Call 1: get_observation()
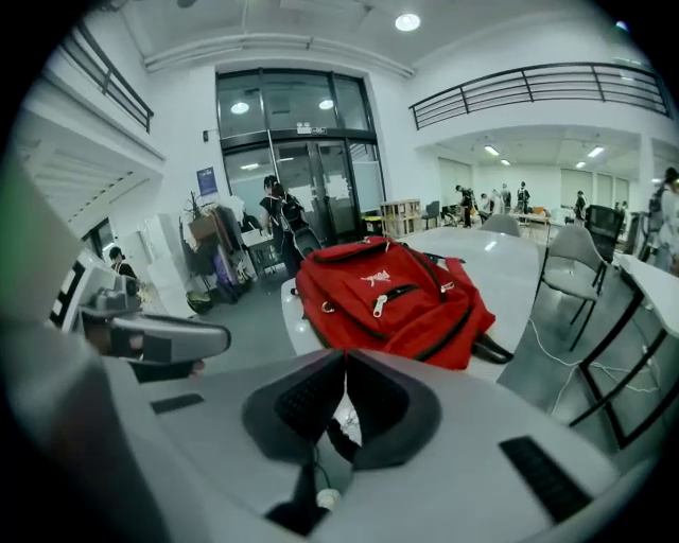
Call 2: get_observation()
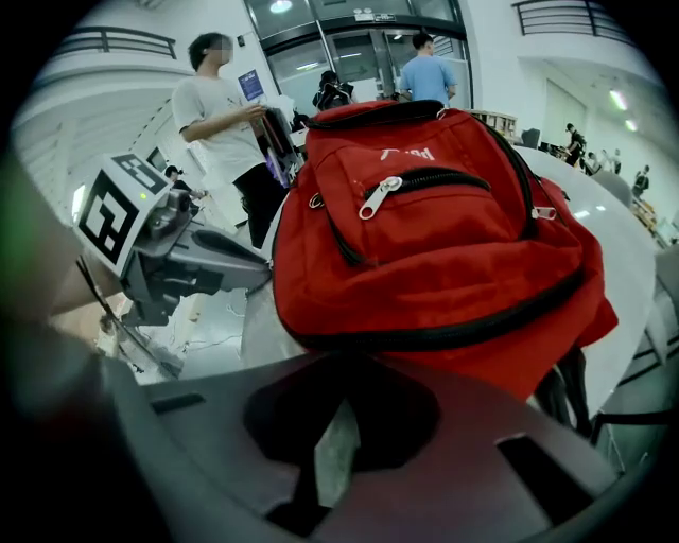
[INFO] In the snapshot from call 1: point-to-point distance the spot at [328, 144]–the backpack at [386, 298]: 3.84 metres
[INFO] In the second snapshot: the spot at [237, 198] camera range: 2.14 metres
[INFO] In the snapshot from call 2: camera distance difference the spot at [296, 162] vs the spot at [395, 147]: 1.98 metres
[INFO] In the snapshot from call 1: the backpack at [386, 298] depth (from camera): 0.30 metres
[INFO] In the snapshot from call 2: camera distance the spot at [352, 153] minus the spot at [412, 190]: 0.04 metres
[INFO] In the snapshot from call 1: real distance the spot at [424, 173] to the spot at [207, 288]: 5.69 metres
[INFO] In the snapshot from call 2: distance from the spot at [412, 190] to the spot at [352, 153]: 0.09 metres
